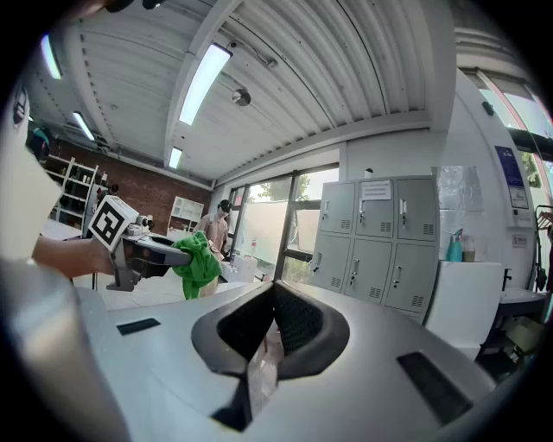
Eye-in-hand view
Find any lockers. Give the pixel, then the depth in meters. Don't guess: give "NOT_FOUND" if it isn't shown.
column 371, row 232, 0.80 metres
Length of the straight line joining the spot at column 244, row 257 and the spot at column 288, row 214? Use a full sentence.
The direct distance between the spot at column 244, row 257 and the spot at column 288, row 214 works out to 1.05 metres.
Any cloth in view? (yes/no)
yes
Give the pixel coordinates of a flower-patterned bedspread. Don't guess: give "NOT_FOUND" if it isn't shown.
NOT_FOUND
Work out how far the spot at column 247, row 207 is from the camera's viewpoint. Use a full sentence.
The distance from the camera to the spot at column 247, row 207 is 3.42 metres.
